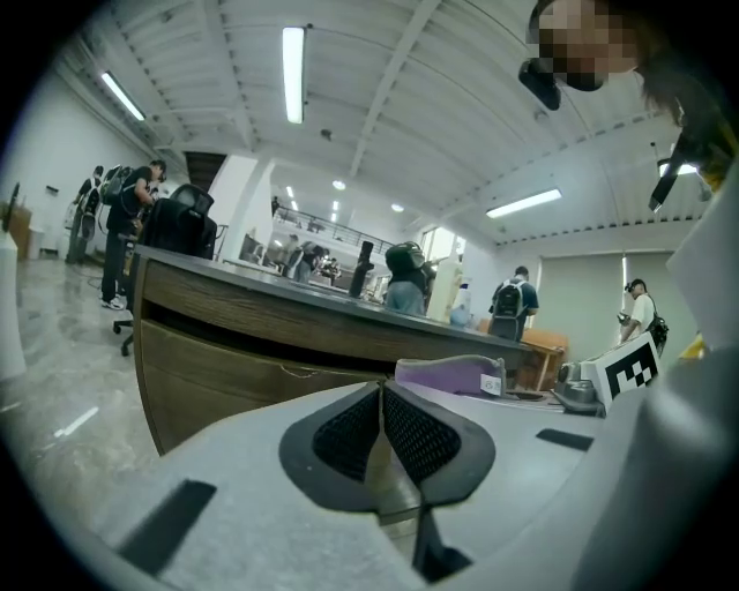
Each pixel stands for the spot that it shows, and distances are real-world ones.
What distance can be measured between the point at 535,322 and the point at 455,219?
2673 mm

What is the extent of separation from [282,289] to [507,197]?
3247mm

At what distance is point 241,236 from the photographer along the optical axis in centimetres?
236.8

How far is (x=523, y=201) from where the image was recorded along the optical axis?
1751mm

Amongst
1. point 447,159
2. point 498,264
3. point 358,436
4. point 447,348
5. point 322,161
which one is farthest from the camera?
point 498,264

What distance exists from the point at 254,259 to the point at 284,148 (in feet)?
6.50

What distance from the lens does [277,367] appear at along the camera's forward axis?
19.3cm

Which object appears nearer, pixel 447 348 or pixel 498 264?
pixel 447 348

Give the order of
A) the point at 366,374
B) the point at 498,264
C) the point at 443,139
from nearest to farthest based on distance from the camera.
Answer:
the point at 366,374 → the point at 443,139 → the point at 498,264

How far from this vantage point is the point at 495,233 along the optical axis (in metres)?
3.36

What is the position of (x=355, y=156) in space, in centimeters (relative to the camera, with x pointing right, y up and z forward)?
(-31.0, 201.9, 217.0)

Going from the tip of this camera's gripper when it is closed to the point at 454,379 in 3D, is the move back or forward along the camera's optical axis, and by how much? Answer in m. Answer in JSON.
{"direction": "forward", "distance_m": 0.038}

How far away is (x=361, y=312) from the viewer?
216mm

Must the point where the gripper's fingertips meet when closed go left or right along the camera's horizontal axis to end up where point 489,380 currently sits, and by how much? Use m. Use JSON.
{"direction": "right", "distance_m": 0.098}

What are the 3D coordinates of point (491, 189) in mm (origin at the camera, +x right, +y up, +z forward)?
(1713, 1550, 2102)

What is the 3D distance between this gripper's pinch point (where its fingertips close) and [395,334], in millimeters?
130

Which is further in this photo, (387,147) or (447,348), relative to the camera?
(387,147)

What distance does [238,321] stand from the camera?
0.571 feet

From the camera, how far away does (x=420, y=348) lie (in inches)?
9.98

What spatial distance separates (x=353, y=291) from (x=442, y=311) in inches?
12.31

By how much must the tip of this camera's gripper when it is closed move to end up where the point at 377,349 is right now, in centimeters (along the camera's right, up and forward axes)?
(-0.7, -2.2, 12.2)

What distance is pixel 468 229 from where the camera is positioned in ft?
11.38

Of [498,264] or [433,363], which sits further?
[498,264]

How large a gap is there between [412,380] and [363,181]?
3.29 m

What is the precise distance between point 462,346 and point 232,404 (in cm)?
36.5

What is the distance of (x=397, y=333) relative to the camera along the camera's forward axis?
240 mm

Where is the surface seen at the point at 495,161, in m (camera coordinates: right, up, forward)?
(1.546, 1.720, 1.668)
